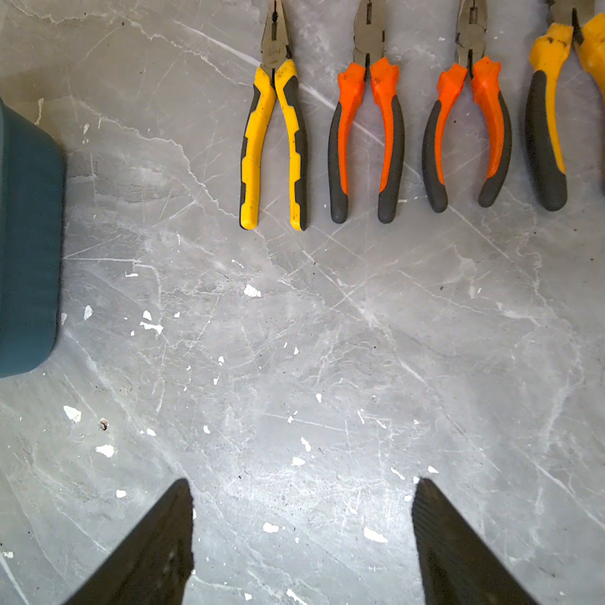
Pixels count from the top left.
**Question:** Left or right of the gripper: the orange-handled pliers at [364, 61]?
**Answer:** right

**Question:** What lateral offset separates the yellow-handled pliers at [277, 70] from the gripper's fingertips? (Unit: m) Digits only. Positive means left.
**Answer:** 0.017

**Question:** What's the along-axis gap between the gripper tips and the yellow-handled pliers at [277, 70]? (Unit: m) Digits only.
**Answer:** 0.251

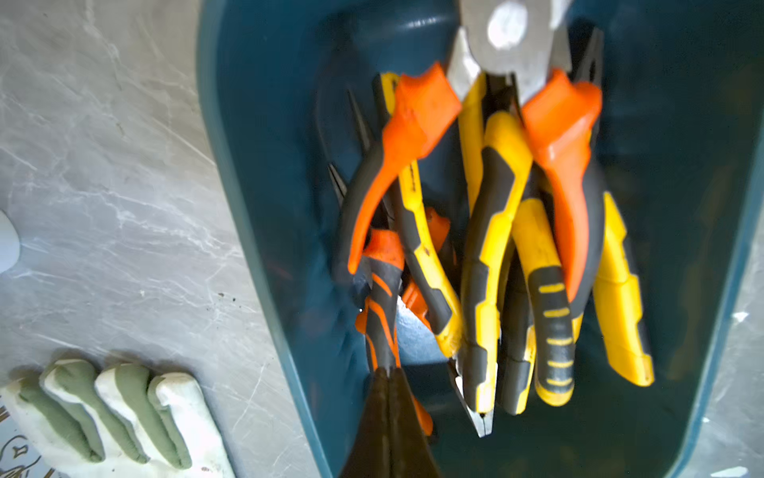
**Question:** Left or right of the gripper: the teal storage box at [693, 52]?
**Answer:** right

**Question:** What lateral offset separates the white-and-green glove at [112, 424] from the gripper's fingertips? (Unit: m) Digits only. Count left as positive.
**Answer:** 0.198

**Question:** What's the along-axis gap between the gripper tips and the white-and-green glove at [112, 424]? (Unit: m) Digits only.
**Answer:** 0.052

